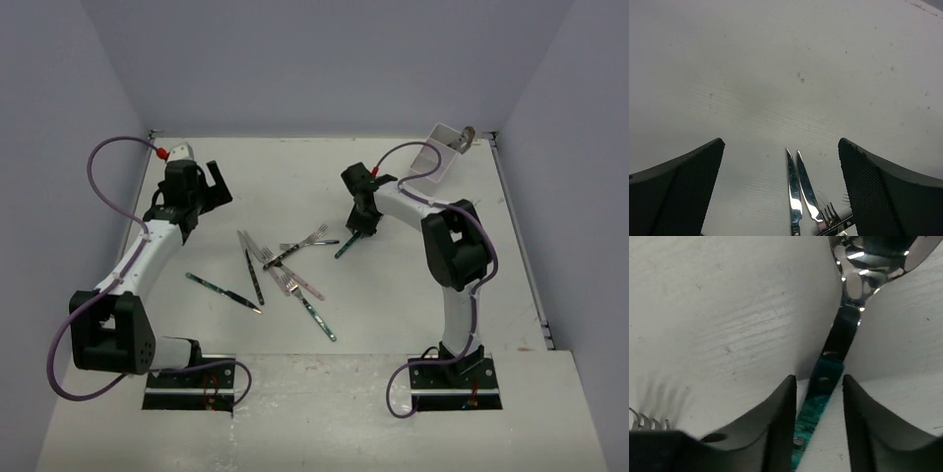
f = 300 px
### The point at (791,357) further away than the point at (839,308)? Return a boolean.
True

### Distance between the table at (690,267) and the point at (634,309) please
39 mm.

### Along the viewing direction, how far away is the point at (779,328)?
141 mm.

